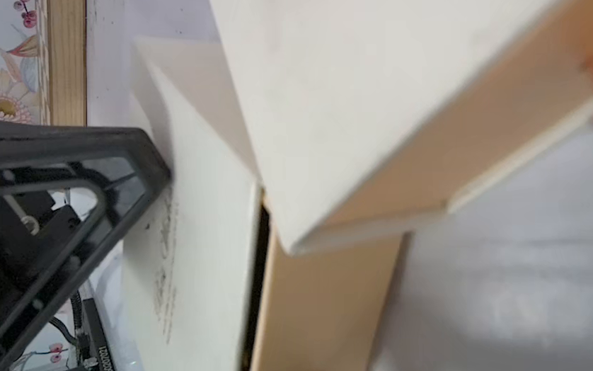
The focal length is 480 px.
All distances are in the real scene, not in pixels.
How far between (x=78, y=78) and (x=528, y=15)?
0.459 m

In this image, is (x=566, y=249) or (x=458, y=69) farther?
(x=566, y=249)

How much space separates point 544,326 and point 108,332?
0.415 metres

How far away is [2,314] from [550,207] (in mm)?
129

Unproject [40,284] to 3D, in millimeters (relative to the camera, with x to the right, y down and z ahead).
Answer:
(-62, 22, 121)

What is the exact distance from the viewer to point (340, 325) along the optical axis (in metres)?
0.096

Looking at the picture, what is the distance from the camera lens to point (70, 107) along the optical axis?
443mm

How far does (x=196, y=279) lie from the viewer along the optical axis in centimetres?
10.6

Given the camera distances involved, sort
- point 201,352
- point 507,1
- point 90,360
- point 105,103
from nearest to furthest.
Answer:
point 507,1 < point 201,352 < point 105,103 < point 90,360

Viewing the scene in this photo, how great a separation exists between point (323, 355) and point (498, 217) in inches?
1.68

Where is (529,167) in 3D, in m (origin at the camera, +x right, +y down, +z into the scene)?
(0.035, -0.003, 0.070)

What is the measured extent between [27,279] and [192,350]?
0.056m

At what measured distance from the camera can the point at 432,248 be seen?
0.305ft

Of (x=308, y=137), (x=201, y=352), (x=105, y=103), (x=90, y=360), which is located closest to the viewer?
(x=308, y=137)

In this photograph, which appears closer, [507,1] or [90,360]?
[507,1]

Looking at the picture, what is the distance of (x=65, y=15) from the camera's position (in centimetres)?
41.2

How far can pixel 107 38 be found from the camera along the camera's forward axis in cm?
34.7

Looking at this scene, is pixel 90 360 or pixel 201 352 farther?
pixel 90 360

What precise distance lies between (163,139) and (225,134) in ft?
0.115

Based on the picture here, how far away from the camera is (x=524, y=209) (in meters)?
0.075

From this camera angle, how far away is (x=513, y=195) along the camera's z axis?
0.076m

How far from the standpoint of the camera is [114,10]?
1.046ft

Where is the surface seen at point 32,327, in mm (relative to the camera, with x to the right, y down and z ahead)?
(-65, 32, 123)
